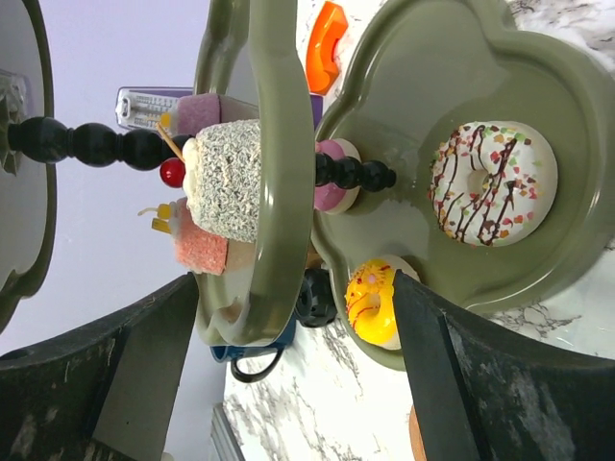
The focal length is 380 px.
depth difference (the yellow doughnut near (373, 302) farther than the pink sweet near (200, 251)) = 0.04 meters
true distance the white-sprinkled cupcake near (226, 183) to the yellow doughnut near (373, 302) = 0.16 meters
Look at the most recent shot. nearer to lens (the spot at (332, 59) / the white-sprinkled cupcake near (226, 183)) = the white-sprinkled cupcake near (226, 183)
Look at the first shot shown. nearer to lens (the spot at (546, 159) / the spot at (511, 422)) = the spot at (511, 422)
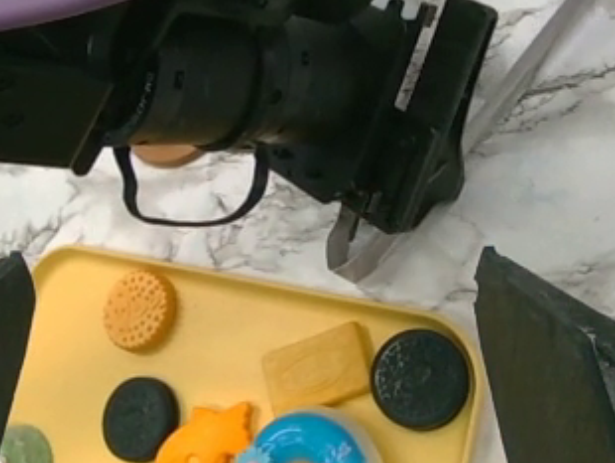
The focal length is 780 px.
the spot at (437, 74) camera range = 0.31 meters
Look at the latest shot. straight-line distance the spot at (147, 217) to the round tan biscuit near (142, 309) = 0.06 meters
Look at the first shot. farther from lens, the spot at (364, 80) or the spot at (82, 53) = the spot at (82, 53)
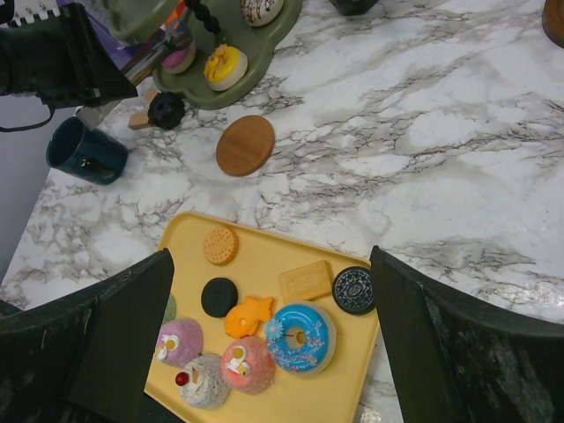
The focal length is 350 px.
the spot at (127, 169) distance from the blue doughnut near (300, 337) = 0.42 meters
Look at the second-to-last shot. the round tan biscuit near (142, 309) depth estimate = 0.45 meters
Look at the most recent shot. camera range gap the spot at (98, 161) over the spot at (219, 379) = 0.18 meters
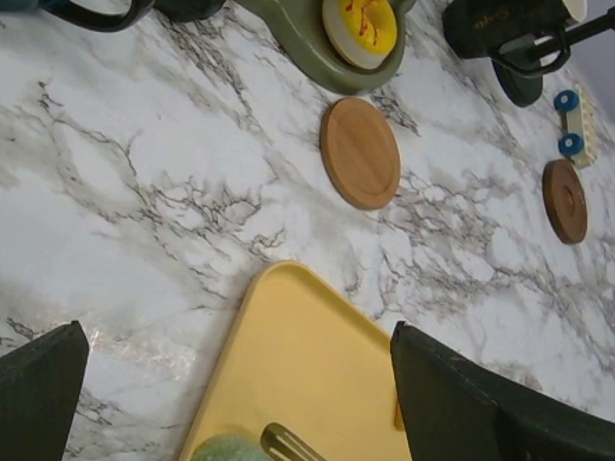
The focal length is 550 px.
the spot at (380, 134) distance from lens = 0.46 meters
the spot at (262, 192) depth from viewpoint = 0.36 meters
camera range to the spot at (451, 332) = 0.49 meters
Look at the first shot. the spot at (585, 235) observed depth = 0.17 meters
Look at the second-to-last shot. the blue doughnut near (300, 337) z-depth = 0.33 meters
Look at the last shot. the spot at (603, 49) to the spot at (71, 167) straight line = 0.83 meters
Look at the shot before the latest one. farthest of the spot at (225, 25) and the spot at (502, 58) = the spot at (225, 25)
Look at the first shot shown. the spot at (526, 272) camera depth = 0.20 meters
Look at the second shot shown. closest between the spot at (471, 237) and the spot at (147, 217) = the spot at (471, 237)
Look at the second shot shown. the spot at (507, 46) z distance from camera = 0.42 meters
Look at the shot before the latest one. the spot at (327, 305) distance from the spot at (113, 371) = 0.27 meters
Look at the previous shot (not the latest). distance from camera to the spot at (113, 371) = 0.10 meters
